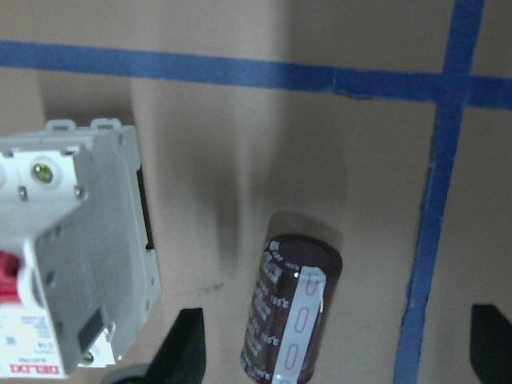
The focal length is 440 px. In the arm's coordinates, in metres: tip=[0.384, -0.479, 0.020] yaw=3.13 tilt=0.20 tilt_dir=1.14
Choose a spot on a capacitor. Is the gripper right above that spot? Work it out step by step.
Capacitor: pixel (289, 309)
Where the gripper would land: (333, 315)
Error right in the picture ≈ -0.016 m
Error up in the picture ≈ 0.007 m
Picture right, in the arm's axes = (cos(yaw), sin(yaw)) = (cos(3.13), sin(3.13)) = (-1.000, 0.012)
Picture up, in the arm's axes = (-sin(yaw), cos(yaw)) = (-0.012, -1.000)
Move = error right × picture right + error up × picture up = -0.016 × (-1.000, 0.012) + 0.007 × (-0.012, -1.000) = (0.016, -0.007) m
Goal = tip + move = (0.384, -0.479) + (0.016, -0.007) = (0.400, -0.486) m
Distance to move = √(0.016² + (-0.007)²) = 0.017 m
Lined up (within 0.02 m)? 0.017 < 0.02, so yes
